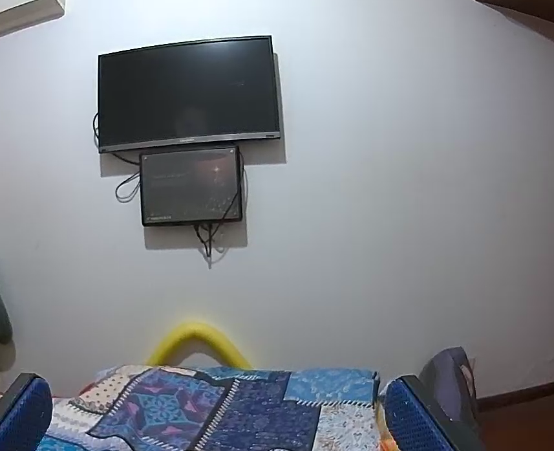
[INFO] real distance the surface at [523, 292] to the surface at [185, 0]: 2.06 metres
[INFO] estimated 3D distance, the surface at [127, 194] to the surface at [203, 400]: 1.04 metres
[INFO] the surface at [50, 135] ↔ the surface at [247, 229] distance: 0.97 metres
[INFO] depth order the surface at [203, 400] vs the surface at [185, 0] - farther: The surface at [185, 0]
